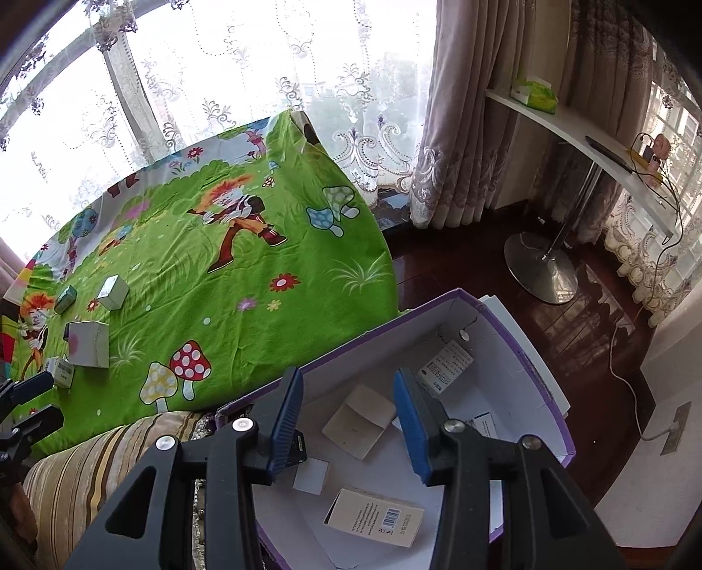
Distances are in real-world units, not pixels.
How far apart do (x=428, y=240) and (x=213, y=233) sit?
0.969 m

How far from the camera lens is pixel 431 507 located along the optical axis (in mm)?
254

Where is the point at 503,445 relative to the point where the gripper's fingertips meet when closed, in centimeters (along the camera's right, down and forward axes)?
(4.8, 0.8, -6.3)

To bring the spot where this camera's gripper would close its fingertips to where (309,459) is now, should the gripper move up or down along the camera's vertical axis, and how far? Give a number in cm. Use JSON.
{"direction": "down", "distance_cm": 14.1}

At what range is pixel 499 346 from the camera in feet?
0.896

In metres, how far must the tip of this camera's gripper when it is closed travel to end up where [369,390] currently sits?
0.210

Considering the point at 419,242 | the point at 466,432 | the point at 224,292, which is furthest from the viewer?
the point at 419,242

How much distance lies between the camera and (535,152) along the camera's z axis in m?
0.907

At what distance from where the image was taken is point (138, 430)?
0.193 m

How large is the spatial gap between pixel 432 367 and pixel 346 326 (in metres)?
0.125

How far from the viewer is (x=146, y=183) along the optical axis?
0.505 m

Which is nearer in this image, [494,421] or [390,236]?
[494,421]

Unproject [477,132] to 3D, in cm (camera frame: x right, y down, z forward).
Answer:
(43.4, -56.8, 68.5)

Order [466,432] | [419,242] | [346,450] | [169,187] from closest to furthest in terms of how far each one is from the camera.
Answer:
[466,432], [346,450], [169,187], [419,242]

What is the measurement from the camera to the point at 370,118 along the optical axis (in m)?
0.745

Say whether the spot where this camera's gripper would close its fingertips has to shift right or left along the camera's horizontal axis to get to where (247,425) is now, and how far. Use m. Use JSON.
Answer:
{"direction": "left", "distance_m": 0.031}

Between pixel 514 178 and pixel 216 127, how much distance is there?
125.6 centimetres

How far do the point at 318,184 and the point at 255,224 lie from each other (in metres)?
0.117

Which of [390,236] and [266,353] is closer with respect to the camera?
[266,353]

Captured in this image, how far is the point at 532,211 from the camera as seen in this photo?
1226 millimetres

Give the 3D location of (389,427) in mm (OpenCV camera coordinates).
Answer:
(55, 155, 310)

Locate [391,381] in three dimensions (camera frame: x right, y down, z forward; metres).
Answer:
(0.059, 0.102, 0.342)

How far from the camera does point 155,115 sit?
44.6 centimetres

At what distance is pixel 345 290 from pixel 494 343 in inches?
7.29

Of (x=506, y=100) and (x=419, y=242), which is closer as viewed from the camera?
(x=506, y=100)

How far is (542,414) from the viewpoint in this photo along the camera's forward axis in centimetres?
22.5

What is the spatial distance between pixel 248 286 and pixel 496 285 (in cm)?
101.4
